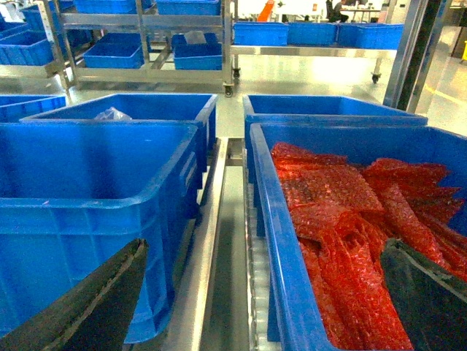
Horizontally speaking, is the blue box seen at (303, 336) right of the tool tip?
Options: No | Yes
Yes

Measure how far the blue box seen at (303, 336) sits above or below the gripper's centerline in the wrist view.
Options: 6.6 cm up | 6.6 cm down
6.6 cm down

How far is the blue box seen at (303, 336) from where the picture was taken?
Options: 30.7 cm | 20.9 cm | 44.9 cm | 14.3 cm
14.3 cm

